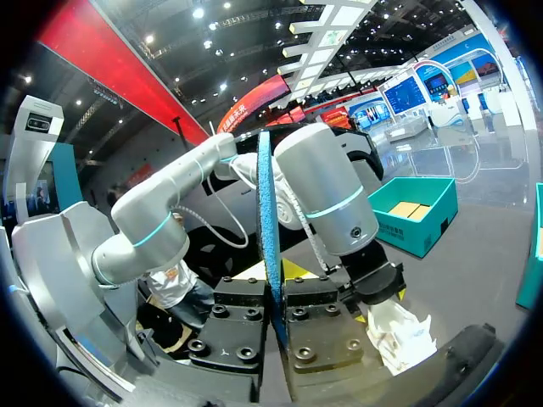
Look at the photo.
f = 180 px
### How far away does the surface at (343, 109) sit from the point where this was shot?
Roughly 21.2 feet from the viewpoint.

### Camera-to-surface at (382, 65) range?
Roughly 19.6 feet from the viewpoint.

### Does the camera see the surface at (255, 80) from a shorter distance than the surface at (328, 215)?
no

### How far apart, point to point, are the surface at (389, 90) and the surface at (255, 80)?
~18.4 feet

